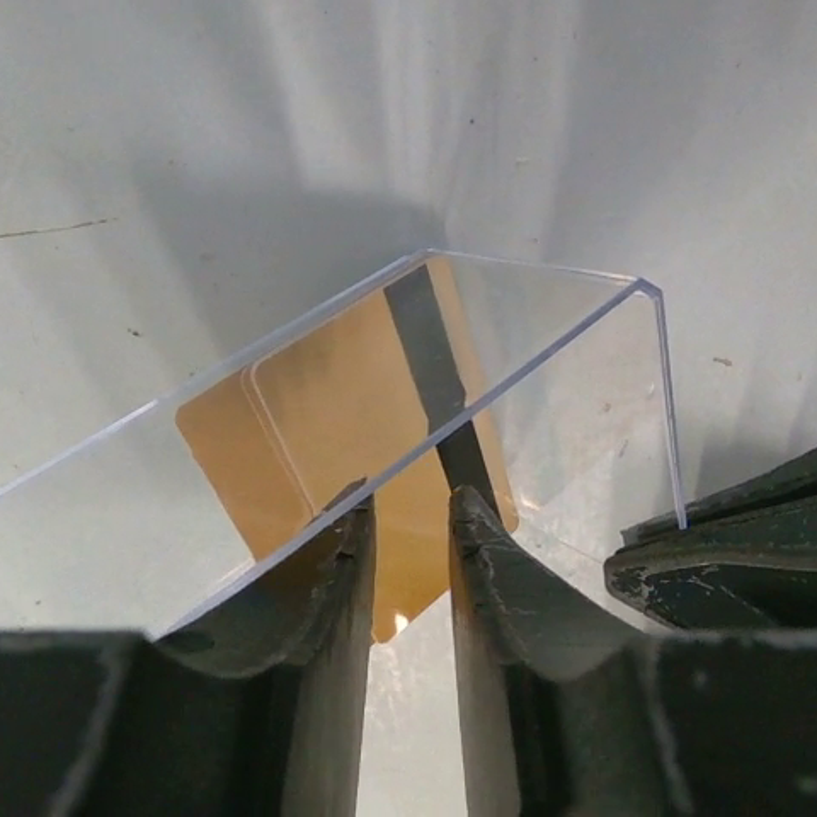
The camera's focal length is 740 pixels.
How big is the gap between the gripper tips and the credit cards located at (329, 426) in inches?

roughly 1.9 in

